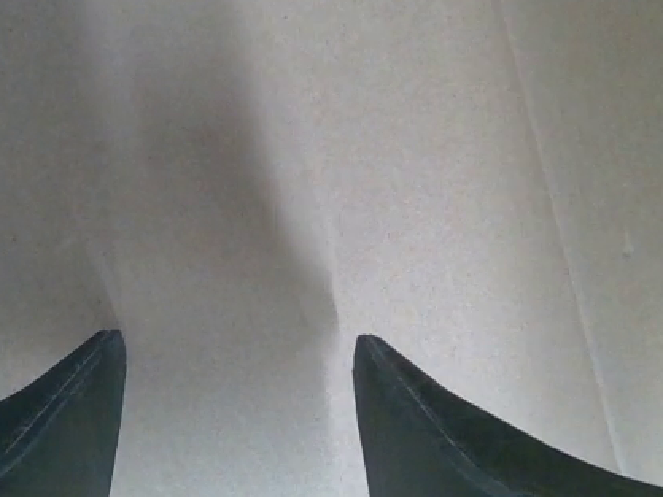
What is the distance between the camera and the spot at pixel (331,75) (meters)?
Answer: Approximately 0.152 metres.
Can you see whether the spot at pixel (422,488) or the spot at pixel (584,429) is farther from the camera?
Answer: That's the spot at pixel (584,429).
depth from camera for the spot at pixel (360,462)
Answer in meters.
Answer: Maybe 0.176 metres.
Estimate the camera's range to the spot at pixel (96,215). Answer in meters.
Answer: Its depth is about 0.140 metres.
Distance, the spot at pixel (331,75) to the spot at pixel (96,215) (meters)?
Answer: 0.060 metres or so.
What's the depth of the spot at pixel (573,373) in this frame (meters)?
Answer: It's roughly 0.191 metres from the lens.
Range to the spot at pixel (619,16) (meters)?
Answer: 0.179 metres from the camera.
